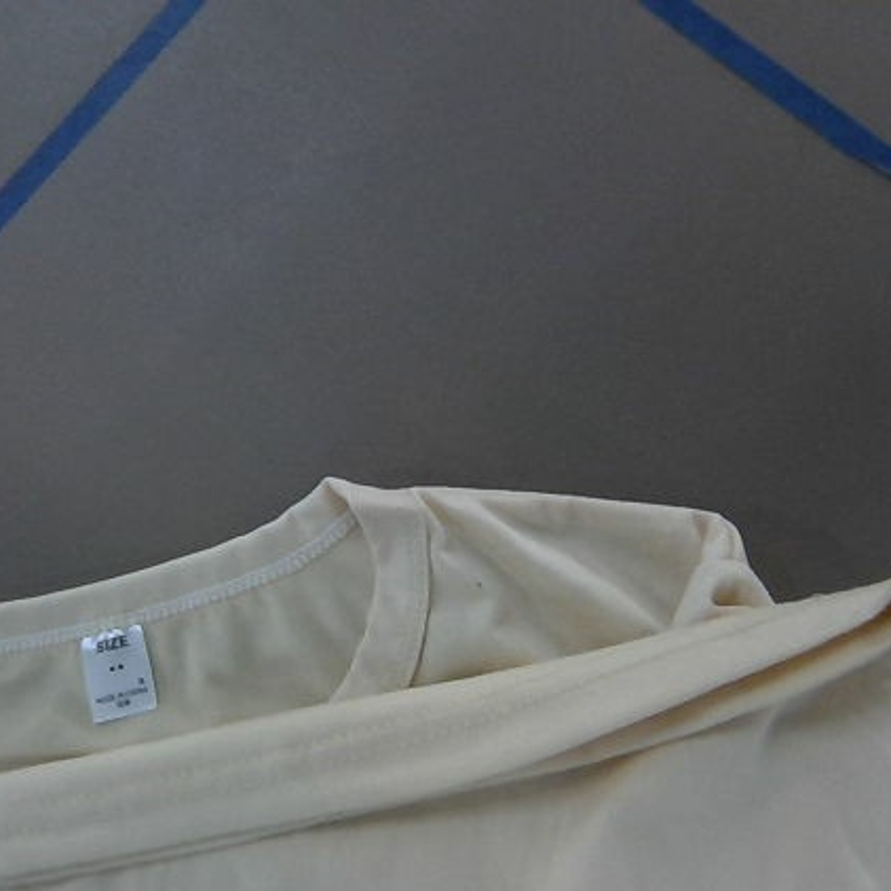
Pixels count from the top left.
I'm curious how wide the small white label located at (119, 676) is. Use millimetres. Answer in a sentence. The width across the small white label located at (119, 676) works out to 21 millimetres.
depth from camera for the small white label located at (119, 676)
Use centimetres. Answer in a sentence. From the lens, the small white label located at (119, 676) is about 30 centimetres away.
